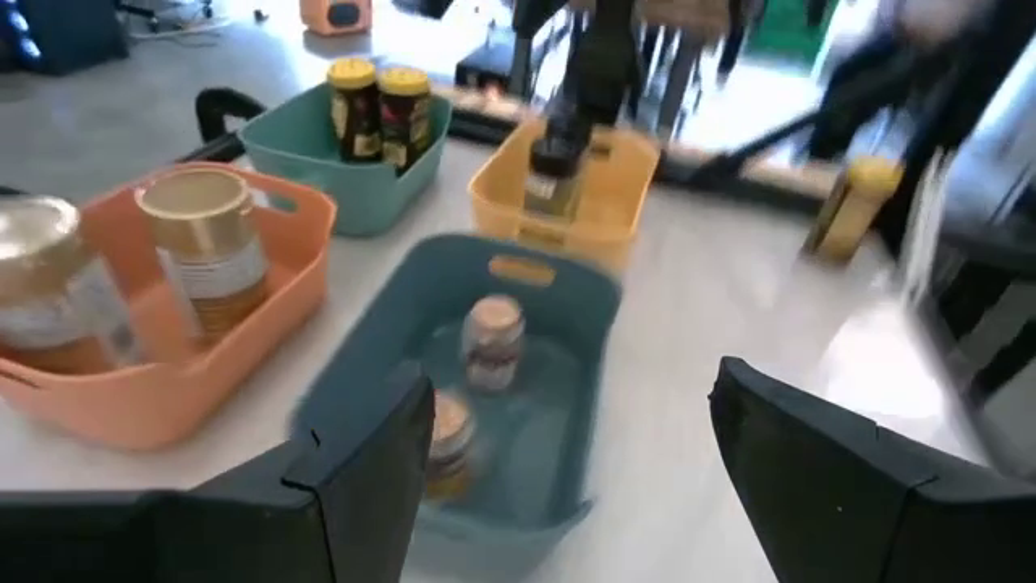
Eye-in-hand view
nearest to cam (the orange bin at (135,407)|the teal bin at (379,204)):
the orange bin
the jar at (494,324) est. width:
3.8 cm
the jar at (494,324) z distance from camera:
33.1 cm
